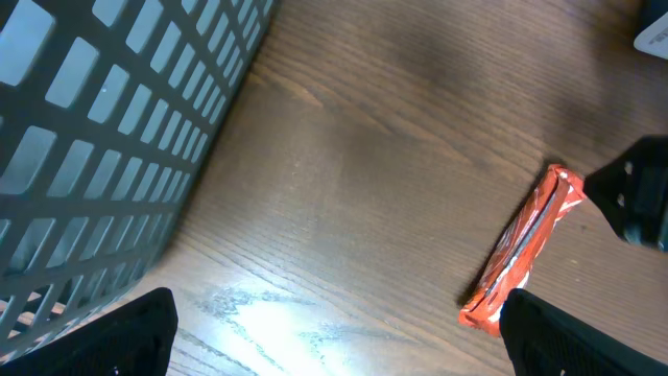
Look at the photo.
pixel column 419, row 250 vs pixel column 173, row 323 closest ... Pixel column 173, row 323
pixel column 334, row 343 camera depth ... 32.2 cm
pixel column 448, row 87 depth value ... 34.8 cm
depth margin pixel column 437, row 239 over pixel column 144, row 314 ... 25.2 cm
